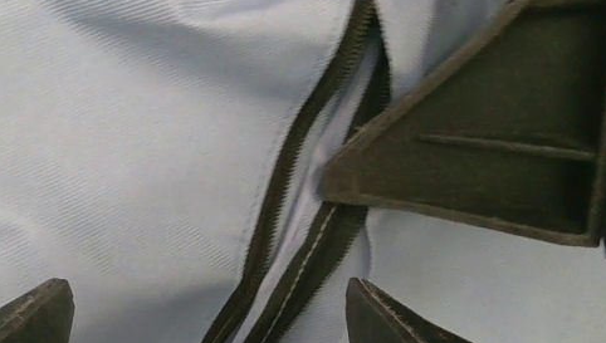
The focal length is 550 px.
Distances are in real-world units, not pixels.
The distance separating the spot at (42, 216) and the spot at (321, 27) is roughly ten centimetres.
The distance between the camera and the spot at (511, 161) comes out to sixteen centimetres.
The depth at the spot at (322, 68) is eighteen centimetres.
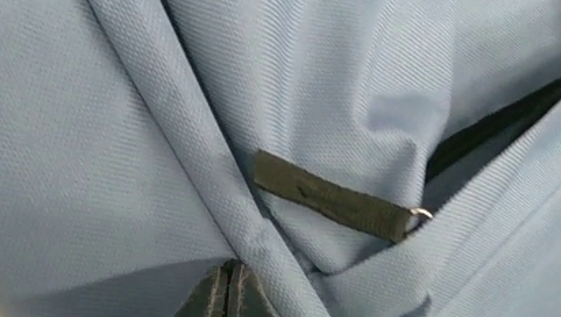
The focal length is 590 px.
The distance separating the spot at (51, 109) and the spot at (83, 298) is roughly five centimetres.
The distance between the camera and the spot at (51, 109) comes out to thirteen centimetres.
The depth at the spot at (482, 226) is twenty-two centimetres.
